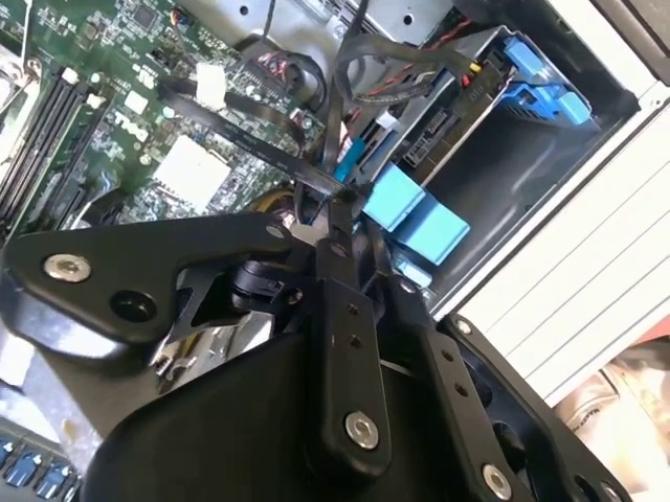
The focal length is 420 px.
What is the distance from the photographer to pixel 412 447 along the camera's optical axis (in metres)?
0.074

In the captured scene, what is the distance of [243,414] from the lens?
66mm

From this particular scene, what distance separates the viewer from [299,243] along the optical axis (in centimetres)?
11.5

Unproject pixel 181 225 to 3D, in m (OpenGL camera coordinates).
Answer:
(-0.035, 0.006, -0.094)

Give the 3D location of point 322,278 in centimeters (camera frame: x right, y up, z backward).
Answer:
(-0.3, -0.7, -10.2)

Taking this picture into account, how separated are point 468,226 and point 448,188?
0.085 meters

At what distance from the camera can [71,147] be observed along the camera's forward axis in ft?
0.980

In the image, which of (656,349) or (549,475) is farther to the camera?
(656,349)

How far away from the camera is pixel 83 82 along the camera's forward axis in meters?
0.279

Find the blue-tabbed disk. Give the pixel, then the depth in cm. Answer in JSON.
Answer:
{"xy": [424, 220], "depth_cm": 20.3}

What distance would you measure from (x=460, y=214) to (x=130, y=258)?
209 mm

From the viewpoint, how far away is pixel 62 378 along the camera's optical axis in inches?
2.48

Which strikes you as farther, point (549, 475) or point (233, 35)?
point (233, 35)

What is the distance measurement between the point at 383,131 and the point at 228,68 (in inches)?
5.20

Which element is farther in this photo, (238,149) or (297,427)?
(238,149)

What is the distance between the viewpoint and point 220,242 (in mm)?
96

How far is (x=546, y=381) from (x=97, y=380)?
0.473 meters

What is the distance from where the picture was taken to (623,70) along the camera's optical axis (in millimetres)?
166

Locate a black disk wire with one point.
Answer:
(242,132)
